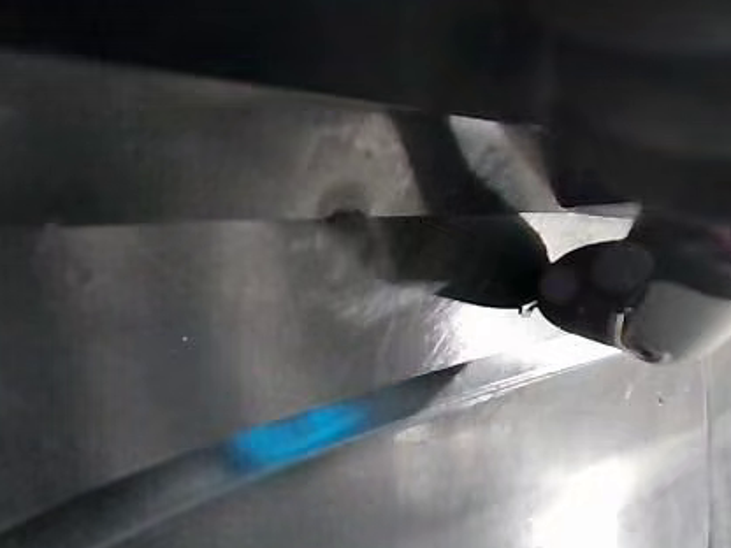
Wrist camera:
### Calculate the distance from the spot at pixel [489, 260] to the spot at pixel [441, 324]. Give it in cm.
1.7 centimeters

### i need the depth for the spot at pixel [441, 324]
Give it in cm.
11.1 centimeters

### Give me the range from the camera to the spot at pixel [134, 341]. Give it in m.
0.080 meters

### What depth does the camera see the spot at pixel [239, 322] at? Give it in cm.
8.8 centimeters

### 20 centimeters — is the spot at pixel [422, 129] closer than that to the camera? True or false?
true

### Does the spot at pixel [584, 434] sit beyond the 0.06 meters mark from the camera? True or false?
true

